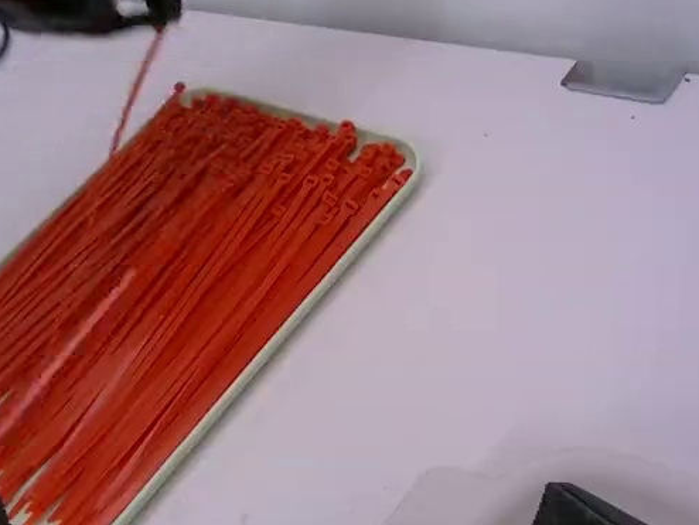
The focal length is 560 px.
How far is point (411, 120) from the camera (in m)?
0.403
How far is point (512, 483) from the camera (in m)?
0.207
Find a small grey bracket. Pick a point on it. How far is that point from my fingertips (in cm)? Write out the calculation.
Where the fingertips would meet: pixel (273, 519), depth: about 9.5 cm
Small grey bracket: pixel (653, 84), depth: about 35.3 cm
Forward = object depth - fingertip depth = 35.3 - 9.5 = 25.8 cm
Right of the fingertips: about 24.6 cm
Down from the fingertips: about -18.4 cm
Straight-line distance = sqrt(forward^2 + right^2 + down^2) = sqrt(25.8^2 + 24.6^2 + (-18.4)^2) = 40.1 cm
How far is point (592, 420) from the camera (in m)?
0.249
